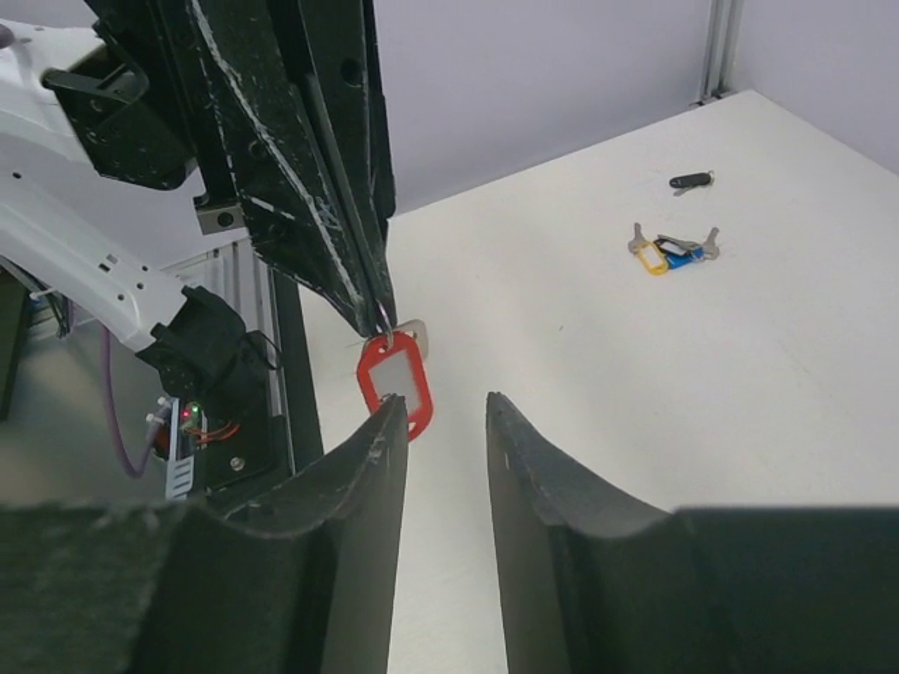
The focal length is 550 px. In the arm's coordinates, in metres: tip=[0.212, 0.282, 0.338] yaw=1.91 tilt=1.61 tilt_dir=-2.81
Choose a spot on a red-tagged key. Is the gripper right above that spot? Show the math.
Red-tagged key: at (395, 382)
Where the gripper would land: (542, 665)
Gap right in the image ≈ -0.017 m
Gap up in the image ≈ 0.015 m
Image right, in the arm's axes = (cos(yaw), sin(yaw)) = (cos(1.91), sin(1.91)) = (-0.333, 0.943)
Image up, in the arm's axes = (-sin(yaw), cos(yaw)) = (-0.943, -0.333)
Move = gap right × image right + gap up × image up = -0.017 × (-0.333, 0.943) + 0.015 × (-0.943, -0.333) = (-0.008, -0.021) m
New position = tip + move = (0.212, 0.282) + (-0.008, -0.021) = (0.204, 0.261) m
Length of the move = √((-0.008)² + (-0.021)²) = 0.022 m
Lined up (within 0.02 m)? 0.022 ≥ 0.02, so no
